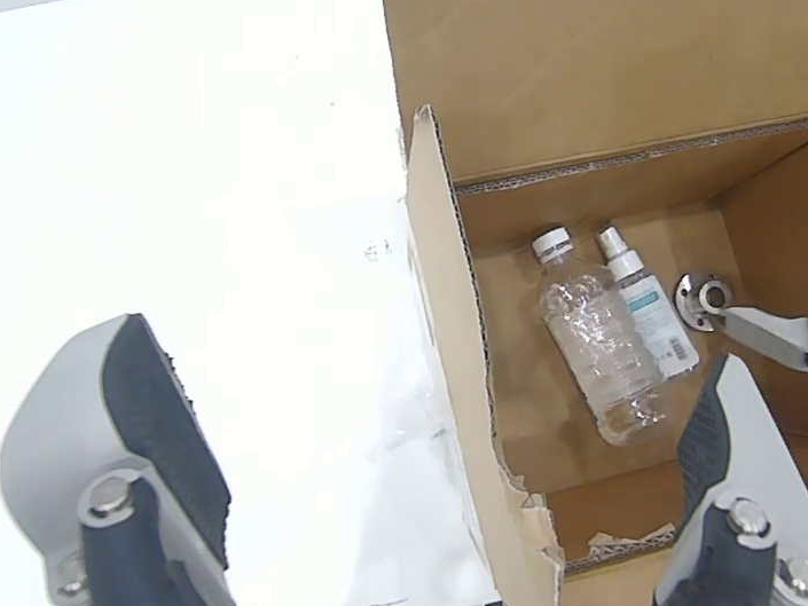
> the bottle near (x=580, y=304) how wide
Probably around 6.2 cm.
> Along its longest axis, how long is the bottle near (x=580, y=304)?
close to 18.2 cm
